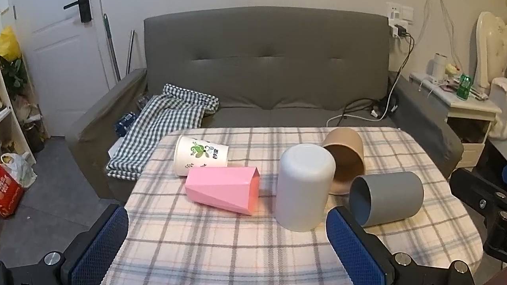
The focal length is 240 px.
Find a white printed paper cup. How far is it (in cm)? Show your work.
Position in the image: (192, 151)
Endpoints: (174, 154), (227, 158)
Apparent size = sqrt((227 - 174)^2 + (158 - 154)^2) = 53 px
True size: about 8.1 cm
Depth = focal length * true size / apparent size = 240 * 8.1 / 53 = 36.7 cm
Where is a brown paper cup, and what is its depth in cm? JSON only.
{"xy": [344, 143], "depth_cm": 31.3}
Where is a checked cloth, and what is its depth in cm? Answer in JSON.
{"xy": [176, 109], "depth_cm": 97.1}
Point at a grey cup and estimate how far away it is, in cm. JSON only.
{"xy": [383, 198], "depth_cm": 25.0}
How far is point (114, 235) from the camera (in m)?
0.089
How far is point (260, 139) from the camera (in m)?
0.495
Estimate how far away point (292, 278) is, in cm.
24.0
